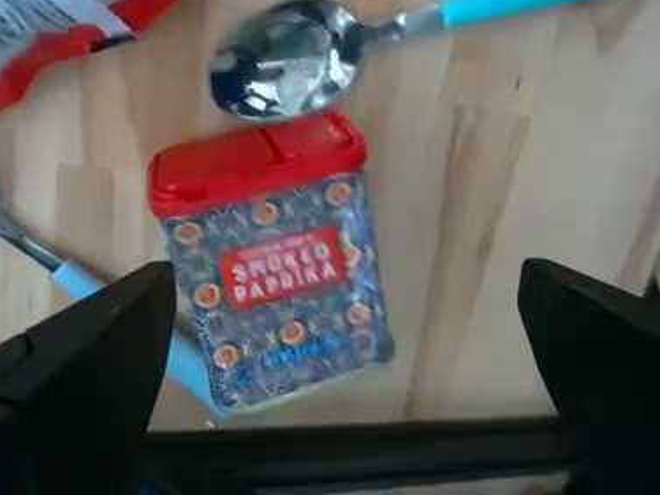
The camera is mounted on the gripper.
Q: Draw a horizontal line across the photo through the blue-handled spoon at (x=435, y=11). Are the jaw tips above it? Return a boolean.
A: False.
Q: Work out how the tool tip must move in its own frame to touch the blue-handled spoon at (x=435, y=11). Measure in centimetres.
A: Move 4 centimeters to the right, 4 centimeters up and 11 centimeters forward.
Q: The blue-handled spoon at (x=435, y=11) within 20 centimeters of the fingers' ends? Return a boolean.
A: true
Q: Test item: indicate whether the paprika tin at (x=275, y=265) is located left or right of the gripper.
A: Left, I think.
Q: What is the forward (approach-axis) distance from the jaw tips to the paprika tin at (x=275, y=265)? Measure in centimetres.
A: About 5 centimeters, forward only.
